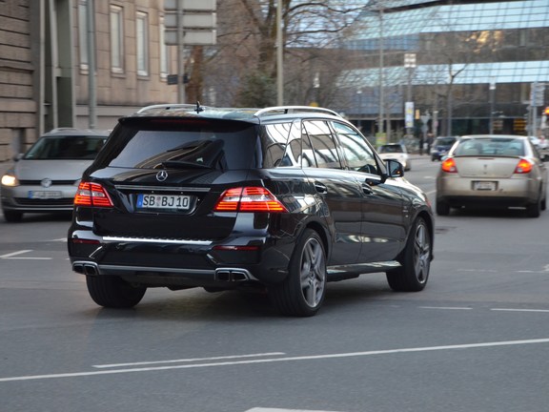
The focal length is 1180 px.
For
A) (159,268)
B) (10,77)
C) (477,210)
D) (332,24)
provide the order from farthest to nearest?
(332,24) → (10,77) → (477,210) → (159,268)

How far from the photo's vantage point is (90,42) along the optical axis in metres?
32.9

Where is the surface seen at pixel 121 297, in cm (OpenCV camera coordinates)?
(-120, 72, 930)

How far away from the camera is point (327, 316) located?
8.99m

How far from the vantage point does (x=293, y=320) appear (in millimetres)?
8650

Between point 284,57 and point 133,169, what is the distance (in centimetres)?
3950

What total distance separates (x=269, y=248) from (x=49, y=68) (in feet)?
105

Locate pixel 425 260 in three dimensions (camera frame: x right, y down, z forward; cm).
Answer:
(141, 51, 1106)

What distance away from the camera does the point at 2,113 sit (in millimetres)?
35903

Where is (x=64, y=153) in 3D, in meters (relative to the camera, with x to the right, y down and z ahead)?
(-3.66, -0.92, 20.58)

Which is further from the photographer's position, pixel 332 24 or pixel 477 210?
pixel 332 24

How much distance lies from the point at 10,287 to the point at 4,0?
26.8m

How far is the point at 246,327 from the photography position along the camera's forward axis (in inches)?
328

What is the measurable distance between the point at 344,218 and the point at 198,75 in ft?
135

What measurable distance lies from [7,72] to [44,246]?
22.4 m

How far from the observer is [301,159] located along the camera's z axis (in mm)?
8947

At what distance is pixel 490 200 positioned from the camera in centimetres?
2106

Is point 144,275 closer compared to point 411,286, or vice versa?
point 144,275

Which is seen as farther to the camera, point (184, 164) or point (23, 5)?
point (23, 5)

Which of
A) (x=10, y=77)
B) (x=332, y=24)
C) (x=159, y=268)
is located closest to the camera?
(x=159, y=268)

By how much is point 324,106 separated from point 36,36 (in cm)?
1976

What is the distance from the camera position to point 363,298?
402 inches

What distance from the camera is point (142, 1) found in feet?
159
